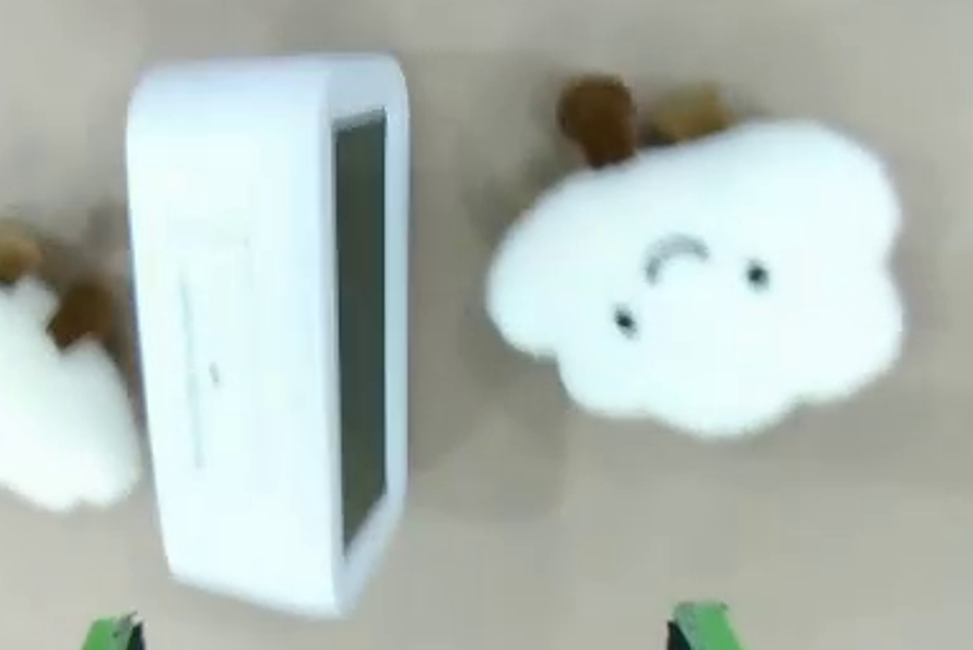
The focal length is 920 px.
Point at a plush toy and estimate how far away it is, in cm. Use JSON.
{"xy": [704, 281], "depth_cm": 19.8}
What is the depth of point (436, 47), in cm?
24.1
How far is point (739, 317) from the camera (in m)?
0.198
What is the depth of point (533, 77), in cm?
23.7
